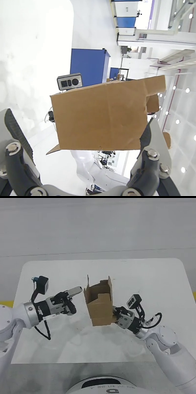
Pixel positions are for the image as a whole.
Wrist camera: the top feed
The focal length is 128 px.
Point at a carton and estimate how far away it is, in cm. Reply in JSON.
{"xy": [101, 116], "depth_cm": 15.0}
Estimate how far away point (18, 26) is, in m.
0.348
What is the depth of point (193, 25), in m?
4.993
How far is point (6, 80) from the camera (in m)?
0.346
